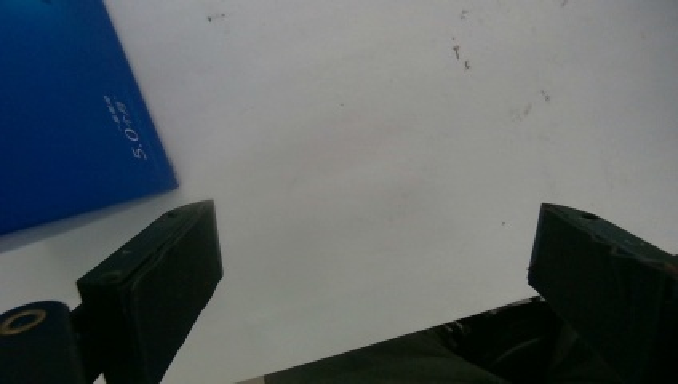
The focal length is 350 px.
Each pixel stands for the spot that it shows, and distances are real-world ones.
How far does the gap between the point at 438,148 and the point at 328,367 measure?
0.230 meters

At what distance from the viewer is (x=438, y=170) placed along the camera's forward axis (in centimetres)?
21.4

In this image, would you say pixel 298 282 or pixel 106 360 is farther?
pixel 298 282

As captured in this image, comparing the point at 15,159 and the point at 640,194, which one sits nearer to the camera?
the point at 15,159

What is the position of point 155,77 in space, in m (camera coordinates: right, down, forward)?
(-0.109, -0.068, 0.205)

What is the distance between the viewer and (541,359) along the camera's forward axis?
442 millimetres

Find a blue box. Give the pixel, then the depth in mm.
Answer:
(72, 112), 145 mm

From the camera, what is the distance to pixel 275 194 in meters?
0.215

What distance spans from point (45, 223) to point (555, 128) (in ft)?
0.838

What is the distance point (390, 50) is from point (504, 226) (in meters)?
0.129

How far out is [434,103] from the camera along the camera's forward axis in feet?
0.682

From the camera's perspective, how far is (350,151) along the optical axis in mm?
212

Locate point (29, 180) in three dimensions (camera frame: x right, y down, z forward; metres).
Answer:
(-0.106, -0.004, 0.117)

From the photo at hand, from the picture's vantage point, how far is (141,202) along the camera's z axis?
21.5cm

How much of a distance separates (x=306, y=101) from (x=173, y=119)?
81mm

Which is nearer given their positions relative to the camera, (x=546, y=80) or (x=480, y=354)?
(x=546, y=80)

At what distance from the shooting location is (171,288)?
71mm

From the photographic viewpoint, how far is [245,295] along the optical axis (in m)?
0.225
